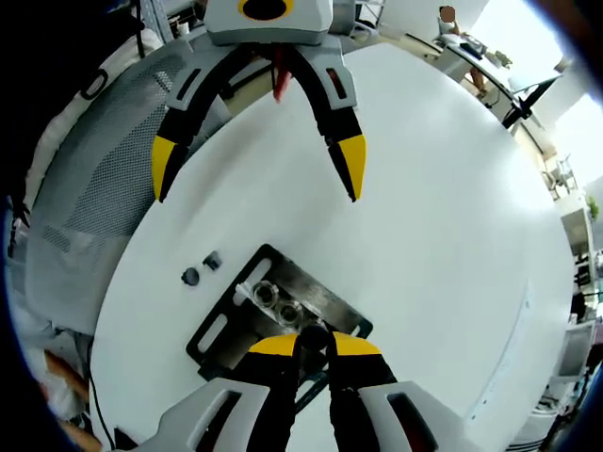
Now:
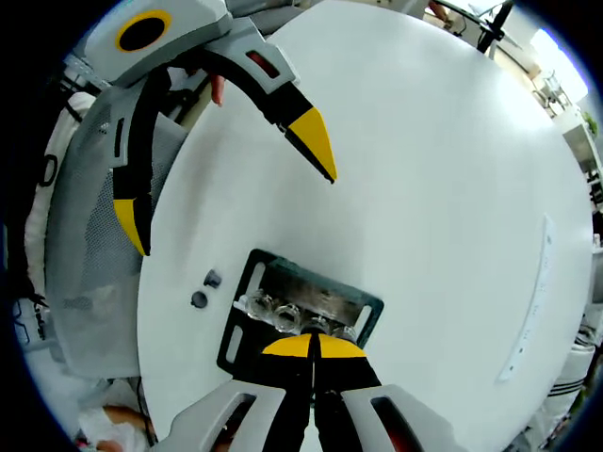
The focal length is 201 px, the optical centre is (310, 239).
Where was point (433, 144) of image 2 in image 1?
[443, 197]
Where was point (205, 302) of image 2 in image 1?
[197, 281]
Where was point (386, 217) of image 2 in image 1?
[390, 248]
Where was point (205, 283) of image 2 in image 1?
[205, 262]
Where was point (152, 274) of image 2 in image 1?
[146, 238]
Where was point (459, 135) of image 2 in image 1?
[466, 194]
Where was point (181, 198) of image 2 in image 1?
[203, 174]
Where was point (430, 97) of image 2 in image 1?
[449, 156]
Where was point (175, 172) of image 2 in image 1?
[204, 149]
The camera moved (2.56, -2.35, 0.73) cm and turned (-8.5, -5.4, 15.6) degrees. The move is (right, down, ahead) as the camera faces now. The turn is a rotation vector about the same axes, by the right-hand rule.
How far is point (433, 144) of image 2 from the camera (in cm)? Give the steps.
Same point in image 1: (443, 197)
Lens distortion: too large to triangulate
Depth ≈ 18.4 cm
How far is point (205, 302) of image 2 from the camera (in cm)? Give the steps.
Same point in image 1: (197, 281)
Lens distortion: too large to triangulate
Depth ≈ 18.9 cm
